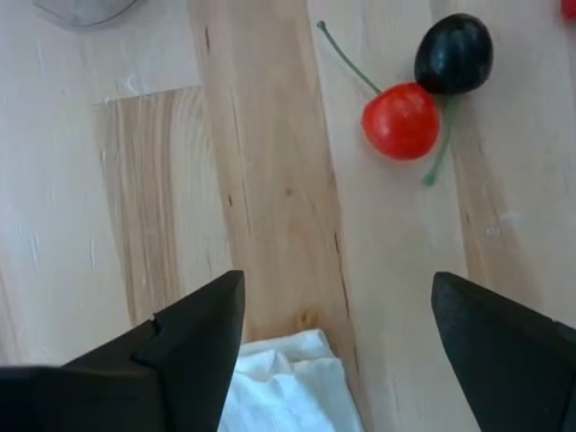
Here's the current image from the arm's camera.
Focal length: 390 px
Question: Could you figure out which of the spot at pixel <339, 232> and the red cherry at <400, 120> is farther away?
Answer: spot at pixel <339, 232>

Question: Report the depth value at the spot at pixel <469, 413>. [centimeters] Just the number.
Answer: 14.8

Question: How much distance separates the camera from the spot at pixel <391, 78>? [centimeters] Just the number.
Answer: 14.0

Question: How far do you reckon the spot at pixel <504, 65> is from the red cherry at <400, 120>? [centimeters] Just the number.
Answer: 5.0

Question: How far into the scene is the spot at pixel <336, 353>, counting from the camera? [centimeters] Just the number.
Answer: 14.9

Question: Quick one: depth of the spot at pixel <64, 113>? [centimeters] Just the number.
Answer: 15.0

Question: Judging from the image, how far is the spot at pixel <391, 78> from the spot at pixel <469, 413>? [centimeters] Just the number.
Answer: 13.2

